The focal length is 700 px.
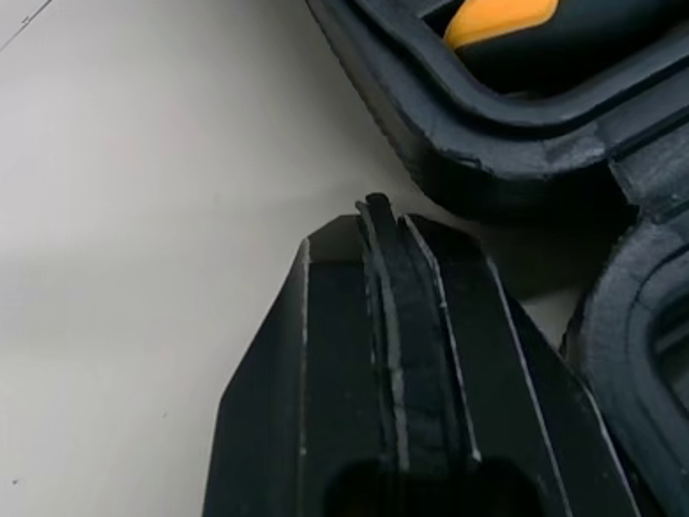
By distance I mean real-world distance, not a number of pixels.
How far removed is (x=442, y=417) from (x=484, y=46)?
49 mm

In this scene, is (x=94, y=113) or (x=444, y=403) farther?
(x=94, y=113)

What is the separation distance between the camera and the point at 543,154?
0.079m

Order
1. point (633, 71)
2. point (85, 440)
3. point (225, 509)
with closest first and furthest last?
point (225, 509) < point (633, 71) < point (85, 440)

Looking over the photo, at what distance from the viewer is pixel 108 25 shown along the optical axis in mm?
124

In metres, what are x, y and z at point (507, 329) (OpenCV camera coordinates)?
(0.015, 0.007, 0.065)

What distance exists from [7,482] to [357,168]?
6.9 cm

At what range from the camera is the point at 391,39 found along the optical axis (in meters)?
0.086

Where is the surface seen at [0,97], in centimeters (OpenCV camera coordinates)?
(-6.2, -2.9, 12.5)

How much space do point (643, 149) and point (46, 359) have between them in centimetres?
9.0

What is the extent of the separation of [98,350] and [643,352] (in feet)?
0.253

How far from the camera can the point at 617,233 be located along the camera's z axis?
0.096 m

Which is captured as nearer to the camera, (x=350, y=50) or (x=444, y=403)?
(x=444, y=403)

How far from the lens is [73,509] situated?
101mm

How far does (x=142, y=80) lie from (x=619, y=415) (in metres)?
0.092

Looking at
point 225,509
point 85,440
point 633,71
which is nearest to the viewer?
point 225,509

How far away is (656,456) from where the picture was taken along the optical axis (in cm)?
6.9

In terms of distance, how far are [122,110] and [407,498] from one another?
87 mm

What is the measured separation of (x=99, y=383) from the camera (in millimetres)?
106

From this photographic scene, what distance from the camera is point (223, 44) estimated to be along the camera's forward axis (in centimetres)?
11.5

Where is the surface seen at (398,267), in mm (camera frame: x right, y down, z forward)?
(6, 1, 72)

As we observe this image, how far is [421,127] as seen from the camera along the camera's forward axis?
0.082m

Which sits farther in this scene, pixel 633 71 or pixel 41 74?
pixel 41 74
